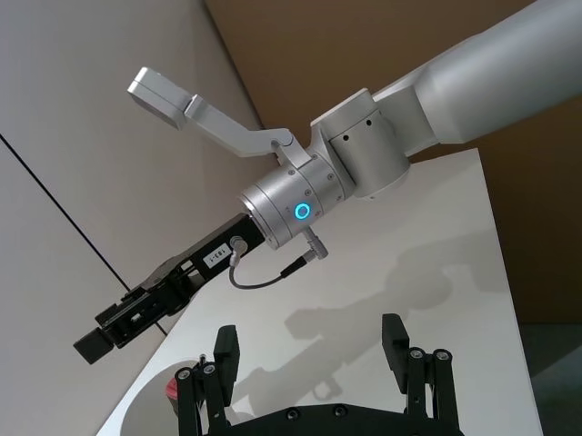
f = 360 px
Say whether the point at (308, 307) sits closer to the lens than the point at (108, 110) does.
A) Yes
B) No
A)
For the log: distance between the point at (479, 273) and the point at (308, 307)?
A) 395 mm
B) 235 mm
B)
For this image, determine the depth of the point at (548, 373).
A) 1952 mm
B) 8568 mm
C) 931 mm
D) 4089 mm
C)
